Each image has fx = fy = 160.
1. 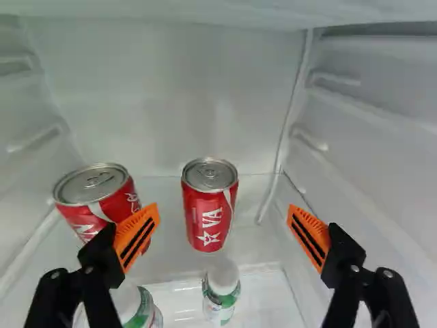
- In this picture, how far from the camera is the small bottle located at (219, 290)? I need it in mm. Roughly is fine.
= 199
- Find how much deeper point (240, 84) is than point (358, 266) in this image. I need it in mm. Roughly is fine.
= 161
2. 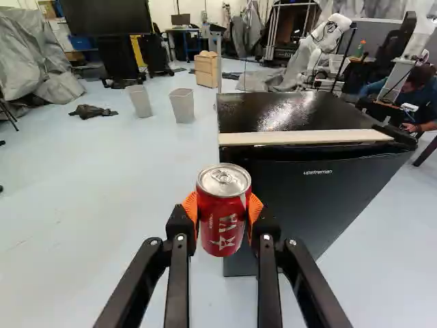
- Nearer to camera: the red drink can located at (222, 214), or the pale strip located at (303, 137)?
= red drink can
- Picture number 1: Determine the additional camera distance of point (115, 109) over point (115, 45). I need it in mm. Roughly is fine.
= 48
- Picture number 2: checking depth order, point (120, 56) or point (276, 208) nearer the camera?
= point (276, 208)
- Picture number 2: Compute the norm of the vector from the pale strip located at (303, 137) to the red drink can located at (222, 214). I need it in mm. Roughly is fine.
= 325
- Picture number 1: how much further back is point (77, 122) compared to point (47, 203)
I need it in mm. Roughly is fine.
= 46
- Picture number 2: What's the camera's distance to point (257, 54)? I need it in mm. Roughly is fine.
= 5916
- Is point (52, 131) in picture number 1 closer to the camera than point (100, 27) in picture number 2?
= Yes.
